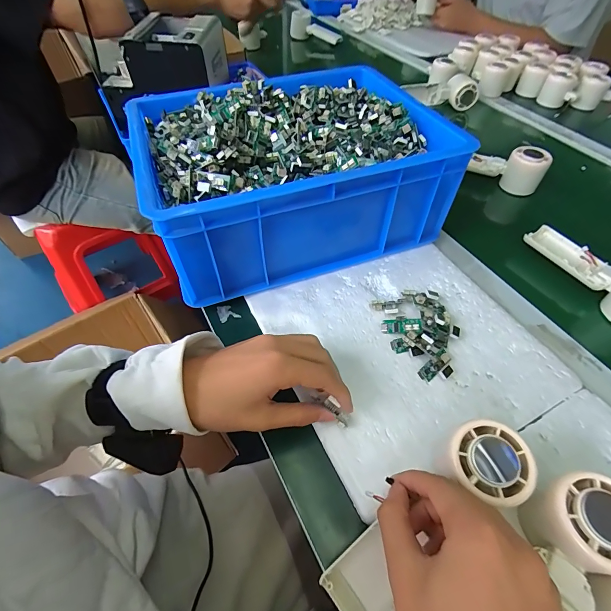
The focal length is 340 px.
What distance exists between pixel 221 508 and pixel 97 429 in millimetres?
193

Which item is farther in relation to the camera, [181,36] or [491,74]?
[491,74]

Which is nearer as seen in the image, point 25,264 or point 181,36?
point 181,36

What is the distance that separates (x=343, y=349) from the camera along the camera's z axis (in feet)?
1.120

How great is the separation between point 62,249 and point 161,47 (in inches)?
25.02

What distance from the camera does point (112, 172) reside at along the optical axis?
81.8 centimetres

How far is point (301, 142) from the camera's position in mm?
370

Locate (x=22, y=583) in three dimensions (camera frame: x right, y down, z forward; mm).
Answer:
(-165, 162, 197)

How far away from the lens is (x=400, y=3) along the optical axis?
1029 mm

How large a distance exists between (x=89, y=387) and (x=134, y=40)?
0.503 metres

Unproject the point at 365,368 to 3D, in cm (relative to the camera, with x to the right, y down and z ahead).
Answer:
(5.8, 6.2, 33.0)

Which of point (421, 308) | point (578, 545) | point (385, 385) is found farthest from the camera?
point (421, 308)

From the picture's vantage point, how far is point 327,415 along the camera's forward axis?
0.936ft

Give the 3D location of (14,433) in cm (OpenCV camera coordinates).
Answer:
(-23.2, 10.2, 27.1)

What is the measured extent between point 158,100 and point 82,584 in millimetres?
482

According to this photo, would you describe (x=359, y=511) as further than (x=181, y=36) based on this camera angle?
No

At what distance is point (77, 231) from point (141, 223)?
0.542 feet

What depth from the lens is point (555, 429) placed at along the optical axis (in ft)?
0.980

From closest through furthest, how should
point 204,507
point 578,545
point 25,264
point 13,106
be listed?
point 578,545, point 204,507, point 13,106, point 25,264

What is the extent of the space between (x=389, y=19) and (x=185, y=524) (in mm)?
1324

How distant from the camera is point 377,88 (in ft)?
1.625

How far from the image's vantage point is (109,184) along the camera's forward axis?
0.810 m

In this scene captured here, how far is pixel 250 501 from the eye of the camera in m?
0.400
